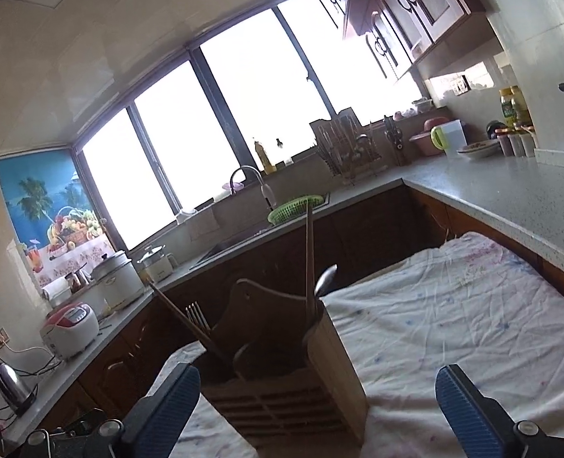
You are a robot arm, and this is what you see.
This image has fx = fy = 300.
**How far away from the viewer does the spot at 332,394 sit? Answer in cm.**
Roughly 21.1 centimeters

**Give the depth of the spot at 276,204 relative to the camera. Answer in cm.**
Roughly 171.4 centimeters

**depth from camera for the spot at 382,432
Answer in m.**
Roughly 0.222 meters

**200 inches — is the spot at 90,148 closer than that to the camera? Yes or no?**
Yes

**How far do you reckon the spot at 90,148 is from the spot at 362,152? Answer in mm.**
Roughly 2029 millimeters

